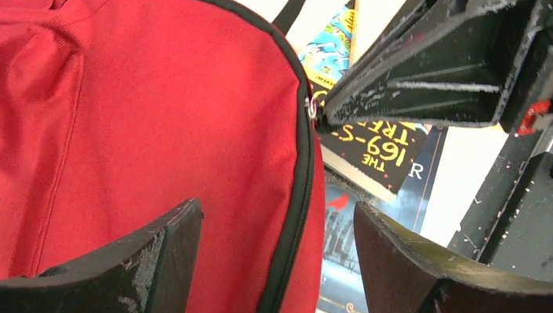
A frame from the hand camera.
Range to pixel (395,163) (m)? 0.266 m.
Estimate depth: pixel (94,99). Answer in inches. 8.7 in.
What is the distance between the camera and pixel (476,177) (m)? 0.328 m.
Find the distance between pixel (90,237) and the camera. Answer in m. 0.201 m.
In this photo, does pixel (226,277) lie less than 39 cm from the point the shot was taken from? Yes.
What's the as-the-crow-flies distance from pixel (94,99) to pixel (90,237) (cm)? 8.8 cm.
